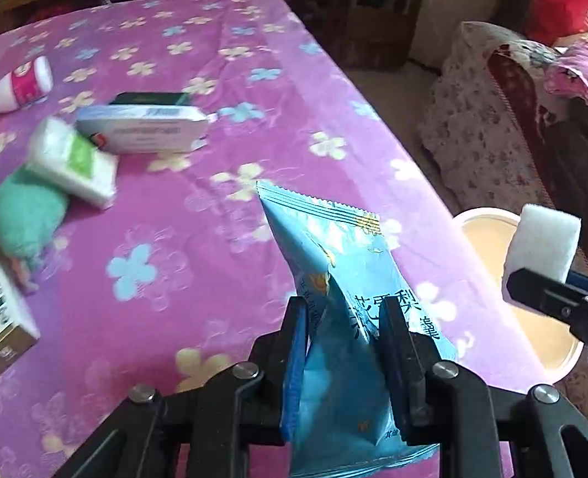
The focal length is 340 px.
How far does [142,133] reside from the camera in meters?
0.254

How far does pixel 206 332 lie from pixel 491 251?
459 millimetres

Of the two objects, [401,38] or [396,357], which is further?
[401,38]

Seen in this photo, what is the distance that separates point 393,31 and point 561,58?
3.023 ft

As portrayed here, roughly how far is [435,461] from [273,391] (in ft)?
0.542

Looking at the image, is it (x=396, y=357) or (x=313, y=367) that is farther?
(x=313, y=367)

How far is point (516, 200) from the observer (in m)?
0.687

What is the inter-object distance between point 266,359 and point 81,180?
0.206m

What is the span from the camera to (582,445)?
41mm

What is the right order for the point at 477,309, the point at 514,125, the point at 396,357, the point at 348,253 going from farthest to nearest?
the point at 514,125 → the point at 477,309 → the point at 348,253 → the point at 396,357

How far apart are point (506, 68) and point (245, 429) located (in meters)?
0.842

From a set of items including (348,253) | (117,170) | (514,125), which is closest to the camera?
(348,253)

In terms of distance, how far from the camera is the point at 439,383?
0.070 metres

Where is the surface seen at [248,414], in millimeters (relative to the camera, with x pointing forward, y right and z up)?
(70, -12, -40)

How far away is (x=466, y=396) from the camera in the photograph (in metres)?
0.063

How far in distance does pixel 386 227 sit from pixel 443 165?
814 mm

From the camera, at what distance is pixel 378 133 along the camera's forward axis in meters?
0.345

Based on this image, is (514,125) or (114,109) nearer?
(114,109)

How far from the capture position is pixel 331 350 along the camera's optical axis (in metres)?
0.112

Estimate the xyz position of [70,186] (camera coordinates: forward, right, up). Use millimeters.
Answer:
(207, -165, 35)

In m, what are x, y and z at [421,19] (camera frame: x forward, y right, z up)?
(1.282, 0.577, 1.049)

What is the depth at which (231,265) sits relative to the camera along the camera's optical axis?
0.229 metres

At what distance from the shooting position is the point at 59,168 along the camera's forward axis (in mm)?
195
